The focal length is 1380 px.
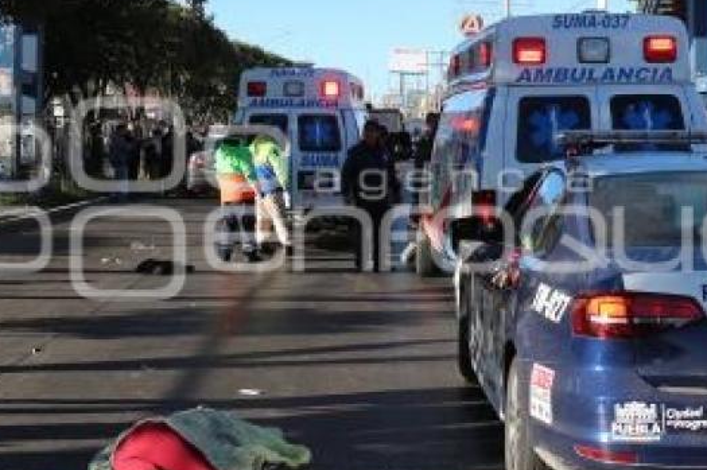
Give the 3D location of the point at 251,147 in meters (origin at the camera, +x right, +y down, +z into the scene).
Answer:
(-1.25, -1.07, 16.82)

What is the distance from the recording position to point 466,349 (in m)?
8.42

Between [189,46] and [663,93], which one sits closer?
[663,93]

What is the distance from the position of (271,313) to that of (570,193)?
21.7 ft

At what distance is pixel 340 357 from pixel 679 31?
13.6ft

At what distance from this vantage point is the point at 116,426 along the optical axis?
7.66m

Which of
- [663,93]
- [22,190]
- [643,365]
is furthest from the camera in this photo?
[22,190]

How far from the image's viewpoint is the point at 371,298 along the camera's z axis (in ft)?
45.3

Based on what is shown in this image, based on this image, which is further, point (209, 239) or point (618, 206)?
point (209, 239)

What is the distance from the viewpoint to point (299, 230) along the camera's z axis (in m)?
21.3

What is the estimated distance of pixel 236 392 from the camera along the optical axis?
8700mm

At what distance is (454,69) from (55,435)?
25.0ft

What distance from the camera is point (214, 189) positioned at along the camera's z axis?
3425cm

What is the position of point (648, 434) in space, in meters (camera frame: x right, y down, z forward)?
(1.08, 0.73, 5.06)

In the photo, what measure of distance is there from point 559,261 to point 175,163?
33950 mm

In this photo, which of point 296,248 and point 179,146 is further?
point 179,146

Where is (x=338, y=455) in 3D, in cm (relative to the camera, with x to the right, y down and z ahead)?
(-8, 112, 701)

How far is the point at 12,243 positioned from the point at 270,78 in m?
4.58

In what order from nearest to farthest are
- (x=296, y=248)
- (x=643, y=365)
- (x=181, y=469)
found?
(x=643, y=365)
(x=181, y=469)
(x=296, y=248)

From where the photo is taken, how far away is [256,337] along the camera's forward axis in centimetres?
1107

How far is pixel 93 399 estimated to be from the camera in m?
8.45

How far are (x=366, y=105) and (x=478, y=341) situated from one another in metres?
14.5

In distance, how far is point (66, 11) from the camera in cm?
3106
